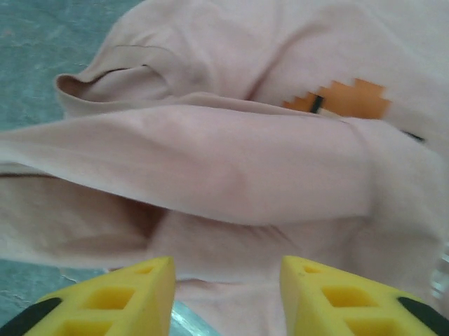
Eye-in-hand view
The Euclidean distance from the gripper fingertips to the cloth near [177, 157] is 4.9 centimeters.
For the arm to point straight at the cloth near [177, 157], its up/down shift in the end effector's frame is 2.5 centimeters up.
